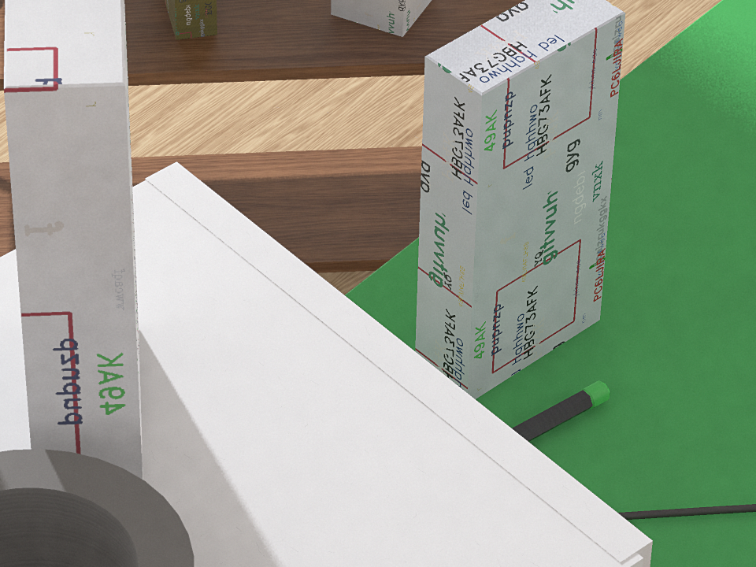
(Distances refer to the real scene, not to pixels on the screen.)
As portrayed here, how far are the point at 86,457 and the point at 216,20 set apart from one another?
1717 millimetres

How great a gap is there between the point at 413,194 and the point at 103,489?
1.92 meters

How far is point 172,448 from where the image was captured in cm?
121.1

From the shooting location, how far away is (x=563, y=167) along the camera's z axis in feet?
5.05

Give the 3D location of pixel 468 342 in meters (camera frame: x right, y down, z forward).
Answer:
(0.043, 0.027, 1.562)

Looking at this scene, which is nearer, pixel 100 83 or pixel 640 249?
pixel 100 83

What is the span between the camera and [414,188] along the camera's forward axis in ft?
9.97

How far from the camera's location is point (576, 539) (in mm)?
1181

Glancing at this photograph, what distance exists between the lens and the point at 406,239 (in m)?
2.99

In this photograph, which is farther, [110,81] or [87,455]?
[87,455]

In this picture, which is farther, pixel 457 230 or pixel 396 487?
pixel 457 230

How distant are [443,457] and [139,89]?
1.98 m

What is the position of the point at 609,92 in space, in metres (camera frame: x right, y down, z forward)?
(0.106, -0.088, 1.532)

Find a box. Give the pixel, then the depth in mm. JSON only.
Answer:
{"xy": [75, 225], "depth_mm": 1097}

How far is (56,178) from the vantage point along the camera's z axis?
3.552 feet

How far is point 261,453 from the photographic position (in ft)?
3.97

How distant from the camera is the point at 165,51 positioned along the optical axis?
282.6 centimetres
